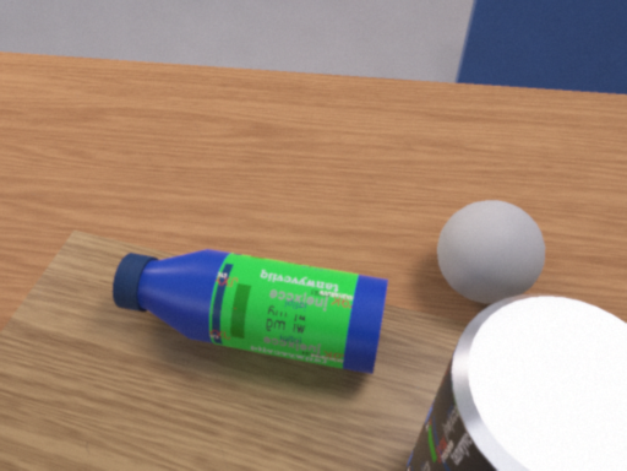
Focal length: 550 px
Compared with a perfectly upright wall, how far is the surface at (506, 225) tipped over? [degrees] 82
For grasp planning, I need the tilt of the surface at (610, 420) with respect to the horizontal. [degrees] 0
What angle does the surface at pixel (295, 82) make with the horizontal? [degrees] 0
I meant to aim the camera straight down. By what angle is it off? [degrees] 39
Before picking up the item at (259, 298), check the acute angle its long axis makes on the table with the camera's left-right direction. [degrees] 12
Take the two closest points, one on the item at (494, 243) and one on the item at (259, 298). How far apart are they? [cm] 3.4
